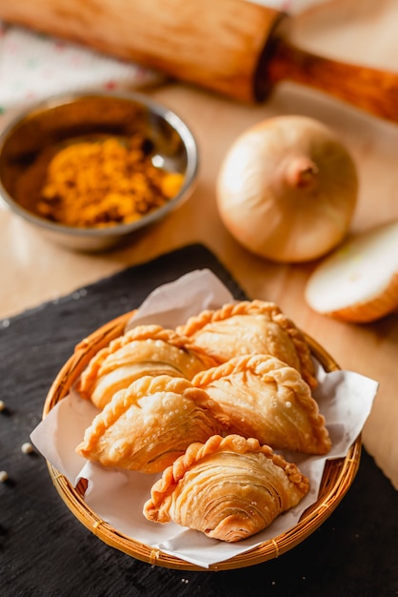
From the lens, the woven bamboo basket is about 52cm away.
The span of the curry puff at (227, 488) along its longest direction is 8cm.
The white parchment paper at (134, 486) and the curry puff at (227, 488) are 7cm apart.
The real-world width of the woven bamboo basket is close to 15cm.
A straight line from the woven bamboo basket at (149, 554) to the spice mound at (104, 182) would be 31cm long.
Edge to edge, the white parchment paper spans 17cm.
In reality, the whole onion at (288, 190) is 9cm wide.
